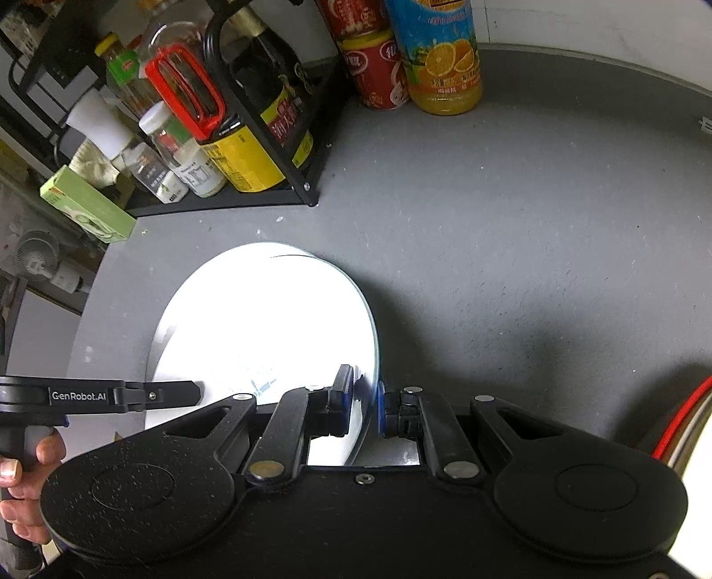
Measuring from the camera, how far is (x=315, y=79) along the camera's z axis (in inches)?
12.54

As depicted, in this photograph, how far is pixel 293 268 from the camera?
0.604 ft

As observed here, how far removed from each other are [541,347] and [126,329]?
0.46 m

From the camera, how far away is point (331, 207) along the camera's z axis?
30.3cm

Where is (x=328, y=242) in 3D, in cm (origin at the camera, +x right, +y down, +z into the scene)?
(-3.4, -4.5, 28.9)

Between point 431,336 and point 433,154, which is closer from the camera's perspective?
point 431,336

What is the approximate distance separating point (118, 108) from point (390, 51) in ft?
1.15

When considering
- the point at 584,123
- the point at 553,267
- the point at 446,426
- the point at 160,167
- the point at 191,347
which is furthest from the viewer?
the point at 160,167

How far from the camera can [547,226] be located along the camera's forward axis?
9.22 inches

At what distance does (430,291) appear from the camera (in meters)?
0.25

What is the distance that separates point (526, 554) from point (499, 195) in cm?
26.9

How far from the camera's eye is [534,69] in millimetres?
274

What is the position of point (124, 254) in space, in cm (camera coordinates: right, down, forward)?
(-37.0, -6.0, 40.2)

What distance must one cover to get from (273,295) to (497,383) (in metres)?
0.16

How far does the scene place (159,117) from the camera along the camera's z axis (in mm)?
255

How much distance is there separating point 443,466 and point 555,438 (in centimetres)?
2.8

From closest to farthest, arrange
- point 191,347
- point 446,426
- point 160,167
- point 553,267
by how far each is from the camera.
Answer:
1. point 446,426
2. point 191,347
3. point 553,267
4. point 160,167

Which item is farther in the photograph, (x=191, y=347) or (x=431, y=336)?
(x=431, y=336)

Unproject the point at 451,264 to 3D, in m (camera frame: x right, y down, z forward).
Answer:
(0.066, -0.022, 0.248)

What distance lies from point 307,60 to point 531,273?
360 millimetres

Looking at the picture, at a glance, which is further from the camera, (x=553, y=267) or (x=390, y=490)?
(x=553, y=267)

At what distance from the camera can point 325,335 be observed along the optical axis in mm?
172

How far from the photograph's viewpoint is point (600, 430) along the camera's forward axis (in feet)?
0.56
